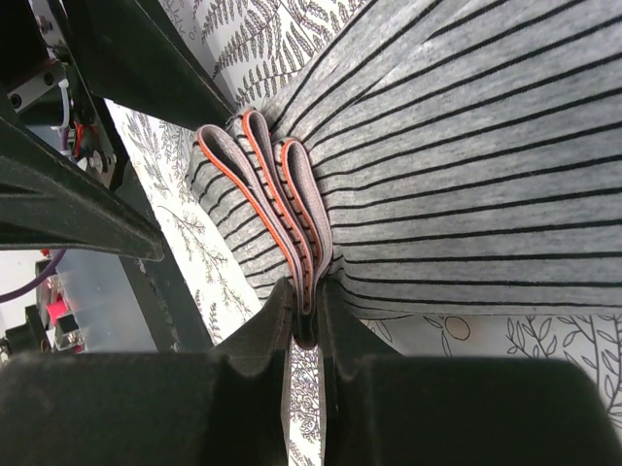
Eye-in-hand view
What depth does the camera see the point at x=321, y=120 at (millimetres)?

127 millimetres.

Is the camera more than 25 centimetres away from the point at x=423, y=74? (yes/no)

No.

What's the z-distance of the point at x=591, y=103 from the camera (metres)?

0.081 metres.

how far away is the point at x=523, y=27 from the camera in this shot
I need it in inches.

3.4 inches.

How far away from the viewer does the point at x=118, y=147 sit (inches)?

11.7 inches.

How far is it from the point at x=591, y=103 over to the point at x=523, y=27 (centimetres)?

2.3 centimetres.

